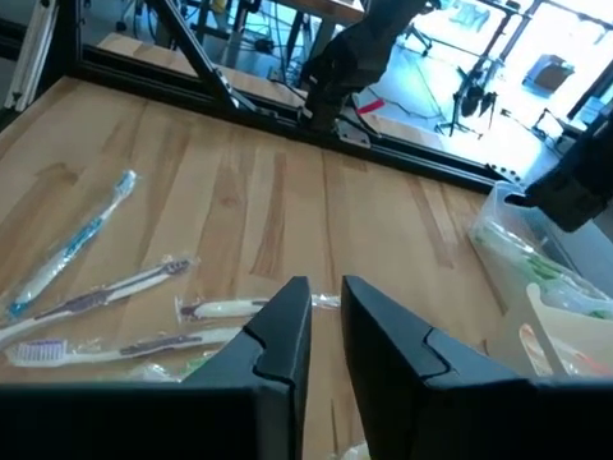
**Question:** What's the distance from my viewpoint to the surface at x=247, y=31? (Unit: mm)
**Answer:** 2883 mm

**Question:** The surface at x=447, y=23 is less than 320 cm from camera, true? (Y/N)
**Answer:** N

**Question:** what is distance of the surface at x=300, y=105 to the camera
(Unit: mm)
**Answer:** 691 mm

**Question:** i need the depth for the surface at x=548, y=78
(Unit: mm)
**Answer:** 4042 mm

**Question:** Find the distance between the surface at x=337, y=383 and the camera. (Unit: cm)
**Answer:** 34.8 cm

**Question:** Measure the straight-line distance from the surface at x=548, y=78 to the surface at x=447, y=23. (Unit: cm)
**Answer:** 116.8 cm

